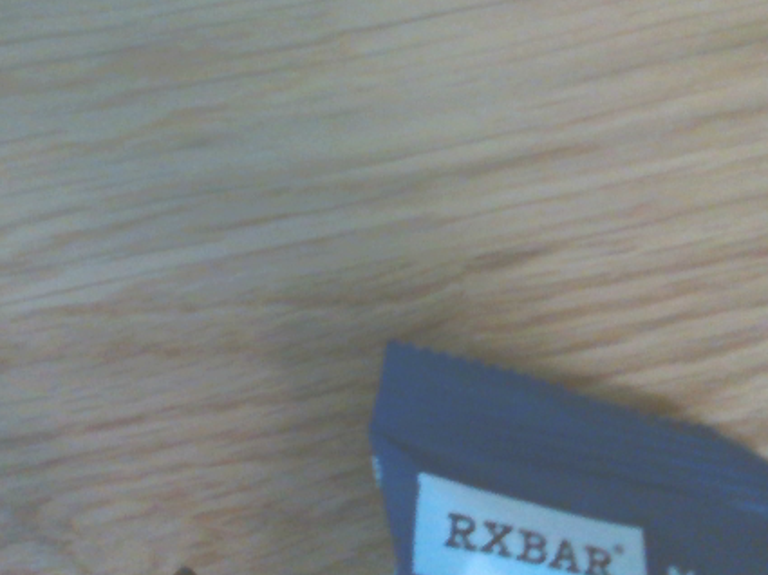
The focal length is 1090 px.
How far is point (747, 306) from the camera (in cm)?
16.4
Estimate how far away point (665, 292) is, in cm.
16.3
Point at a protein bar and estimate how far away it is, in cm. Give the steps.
Location: (571, 485)
Endpoints: (373, 460), (765, 460)
Size in pixels = 765 - 373 = 392 px
Physical size ~ 5.6 cm
Distance = focal length * physical size / size in pixels = 1090 * 5.6 / 392 = 15.6 cm
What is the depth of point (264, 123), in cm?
16.2
